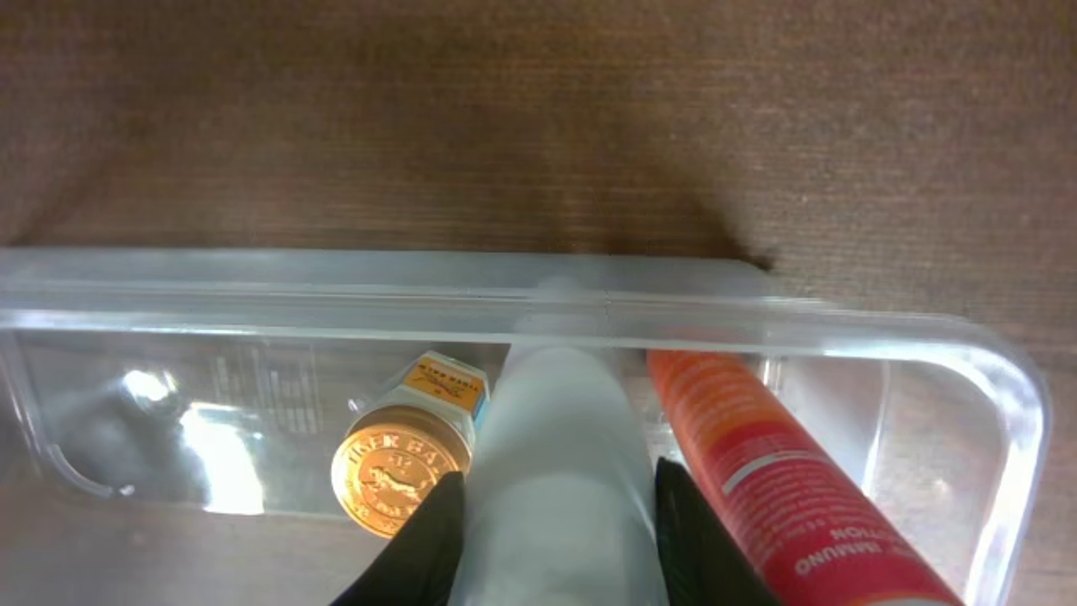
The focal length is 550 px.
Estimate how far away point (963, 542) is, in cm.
20.9
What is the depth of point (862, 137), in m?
0.171
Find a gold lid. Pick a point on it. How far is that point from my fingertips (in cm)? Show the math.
Where the fingertips would meet: pixel (532, 501), depth ≈ 9.5 cm
Gold lid: pixel (401, 448), depth ≈ 15.2 cm
Ahead = object depth - fingertip depth = 15.2 - 9.5 = 5.7 cm
Right of the fingertips ≈ -3.7 cm
Down from the fingertips ≈ 0.6 cm
Distance = √(ahead² + right² + down²) = √(5.7² + (-3.7)² + 0.6²) = 6.8 cm
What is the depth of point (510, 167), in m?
0.184
